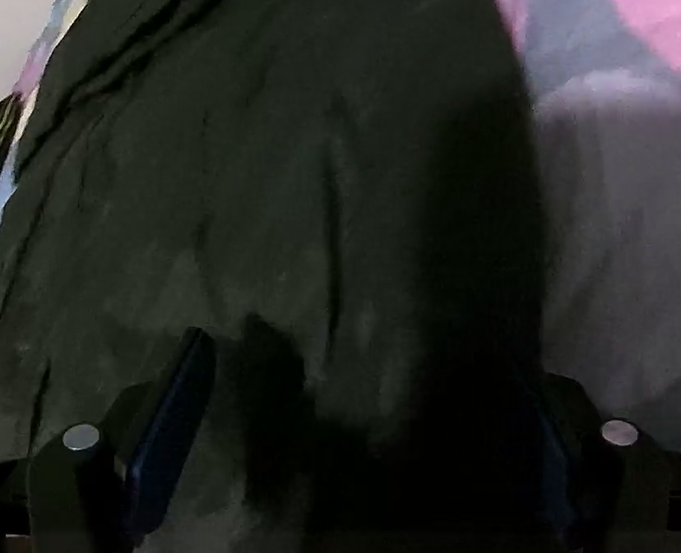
When you look at this photo, can you tell me which of the two, the surface at <130, 182> or the surface at <322, 307>, is positioned farther away from the camera that took it?
Answer: The surface at <130, 182> is further.
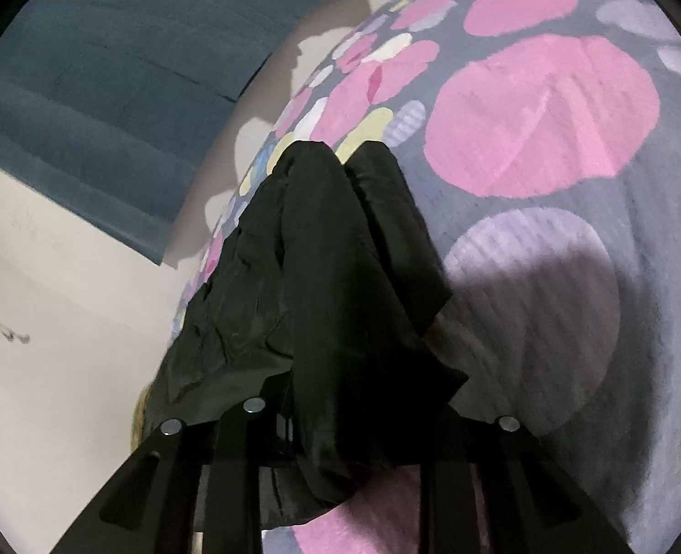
When you look at this photo, can you tell me which of the two, the surface at <573, 294> or the surface at <284, 96>, is positioned farther away from the camera that took it?
Answer: The surface at <284, 96> is further.
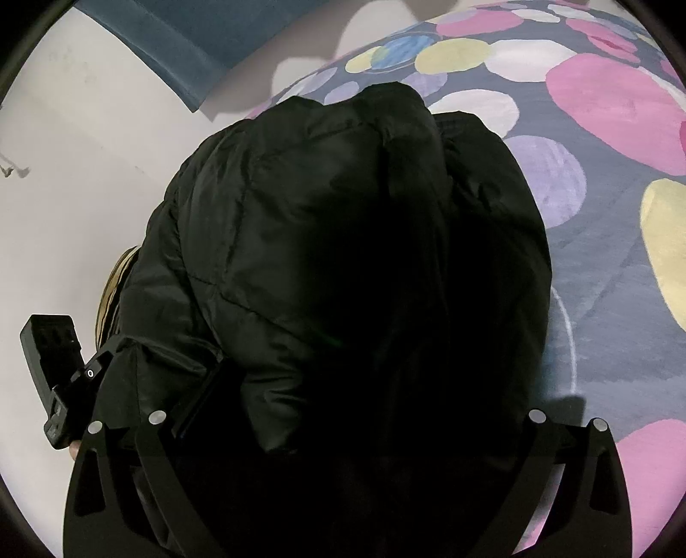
When you look at this photo, can you tell me which of the two, the surface at <288, 75> or the surface at <548, 186>, is positioned farther away from the camera that took it?
Answer: The surface at <288, 75> is further.
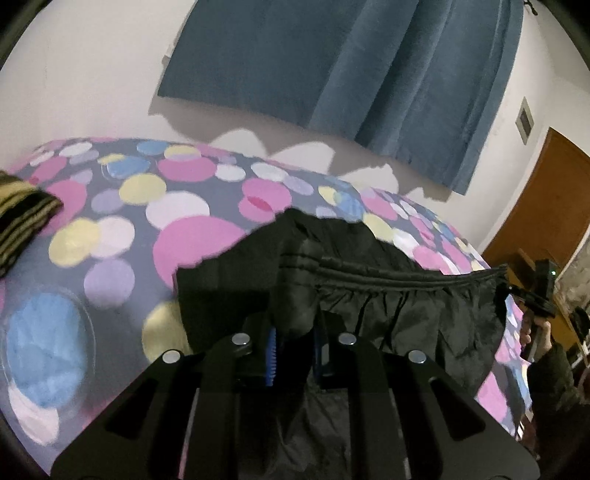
When you look at this photo, can you tell me which of the two, the surface at <412, 261> or the surface at <142, 351>, is positioned farther away from the camera that took it?
Answer: The surface at <412, 261> is further.
